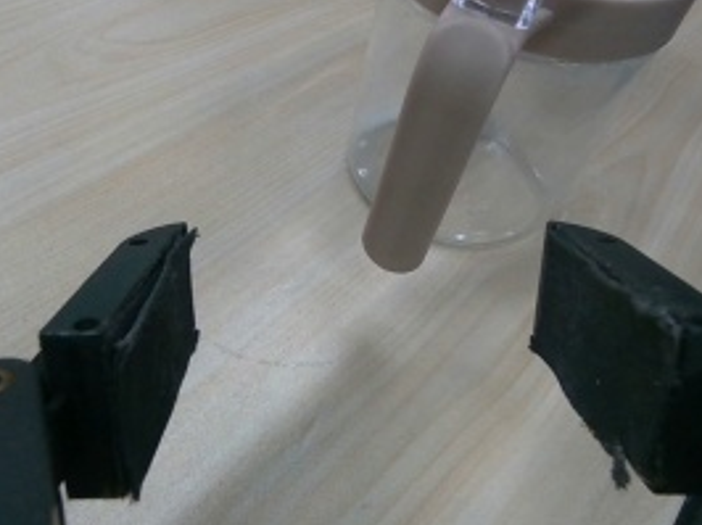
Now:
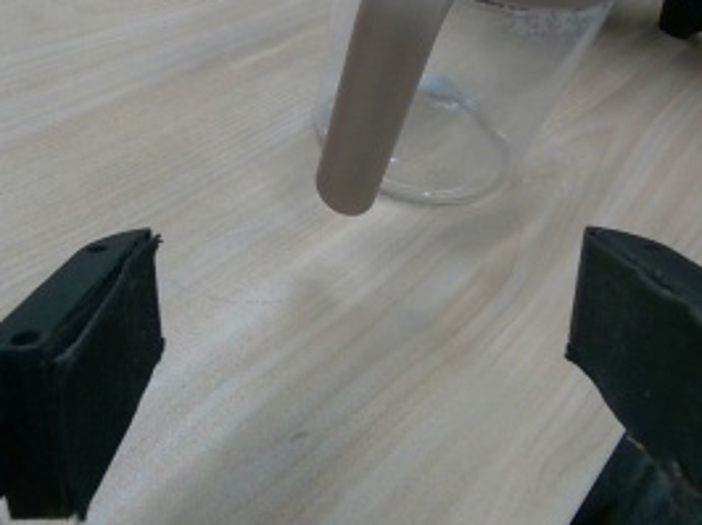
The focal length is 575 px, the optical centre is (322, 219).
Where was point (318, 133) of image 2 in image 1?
[352, 176]
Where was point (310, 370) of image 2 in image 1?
[366, 435]
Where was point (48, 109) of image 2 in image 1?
[81, 166]
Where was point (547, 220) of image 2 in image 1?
hidden
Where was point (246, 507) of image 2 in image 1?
out of view
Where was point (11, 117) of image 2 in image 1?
[45, 177]
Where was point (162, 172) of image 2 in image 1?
[200, 228]
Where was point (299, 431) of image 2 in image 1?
[361, 502]
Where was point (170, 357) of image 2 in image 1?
[225, 428]
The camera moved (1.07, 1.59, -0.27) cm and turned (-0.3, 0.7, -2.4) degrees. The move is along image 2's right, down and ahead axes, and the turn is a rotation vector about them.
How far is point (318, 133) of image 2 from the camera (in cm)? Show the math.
In image 1: (352, 176)
Lens distortion: small
With the camera's turn undone = (352, 176) rotated by (0.3, -0.7, 2.4) degrees = (347, 174)
Disparity in y = 174 − 133 = 41 px
Pixels from centre = 174 − 219 = -45 px
Depth = (focal length × move down − pixels from centre × move ahead) ÷ disparity = (575 × 1.59 − (-45) × (-0.27)) ÷ 41 = (914.25 − 12.15) ÷ 41 = 902.1 ÷ 41 = 22.0 cm
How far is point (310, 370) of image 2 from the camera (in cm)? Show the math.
In image 1: (366, 435)
Lens distortion: small
With the camera's turn undone = (366, 435) rotated by (0.3, -0.7, 2.4) degrees = (350, 433)
Disparity in y = 433 − 370 = 63 px
Pixels from centre = 433 − 219 = 214 px
Depth = (focal length × move down − pixels from centre × move ahead) ÷ disparity = (575 × 1.59 − 214 × (-0.27)) ÷ 63 = (914.25 − (-57.78)) ÷ 63 = 972.03 ÷ 63 = 15.4 cm
